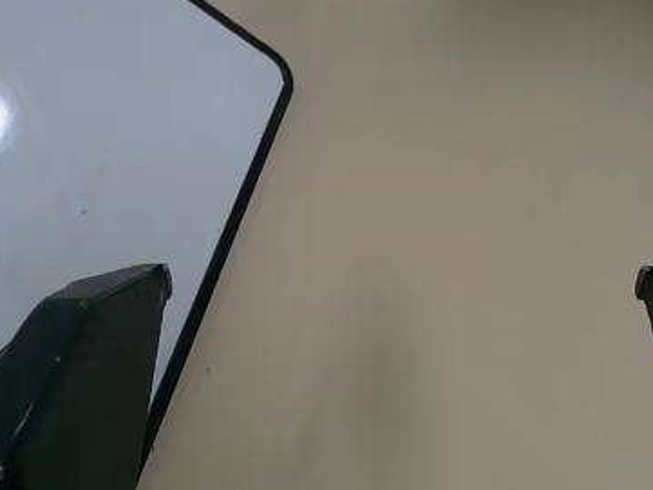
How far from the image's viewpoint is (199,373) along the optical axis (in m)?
0.212

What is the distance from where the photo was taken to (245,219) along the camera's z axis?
24.3 cm

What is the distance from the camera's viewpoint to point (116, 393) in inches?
3.16

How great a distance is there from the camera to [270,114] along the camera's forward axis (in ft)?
0.858

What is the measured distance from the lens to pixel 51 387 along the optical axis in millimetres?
65

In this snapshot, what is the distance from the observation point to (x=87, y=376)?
0.236 feet

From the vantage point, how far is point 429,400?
0.203 m
